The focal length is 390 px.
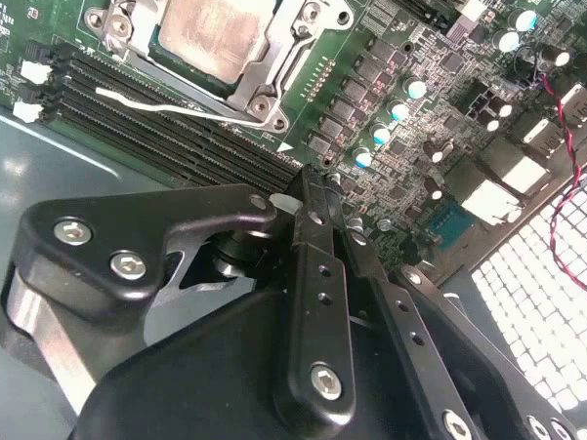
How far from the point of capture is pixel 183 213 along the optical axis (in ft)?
0.29

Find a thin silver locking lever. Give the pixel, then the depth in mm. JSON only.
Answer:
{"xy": [172, 108], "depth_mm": 187}

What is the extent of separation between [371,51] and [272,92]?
48 mm

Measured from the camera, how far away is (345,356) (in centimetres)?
7.0

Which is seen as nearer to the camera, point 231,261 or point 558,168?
point 231,261

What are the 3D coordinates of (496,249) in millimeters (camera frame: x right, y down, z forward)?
(99, 14, 189)

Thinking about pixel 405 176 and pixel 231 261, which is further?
pixel 405 176

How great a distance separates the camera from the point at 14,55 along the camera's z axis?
176 millimetres

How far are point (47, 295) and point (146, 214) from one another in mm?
25

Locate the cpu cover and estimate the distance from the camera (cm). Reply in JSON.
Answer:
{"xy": [298, 39], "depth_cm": 16.8}

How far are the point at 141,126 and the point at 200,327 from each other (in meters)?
0.15

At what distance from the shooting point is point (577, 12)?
16.4 centimetres

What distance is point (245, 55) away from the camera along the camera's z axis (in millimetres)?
169

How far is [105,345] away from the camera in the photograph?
66 mm

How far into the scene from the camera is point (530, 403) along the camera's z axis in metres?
0.08

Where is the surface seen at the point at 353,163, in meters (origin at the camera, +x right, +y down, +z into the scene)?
(0.031, -0.030, 0.205)

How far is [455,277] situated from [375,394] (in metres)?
0.15

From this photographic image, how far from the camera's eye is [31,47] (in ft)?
0.52

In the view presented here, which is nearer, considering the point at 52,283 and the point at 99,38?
the point at 52,283
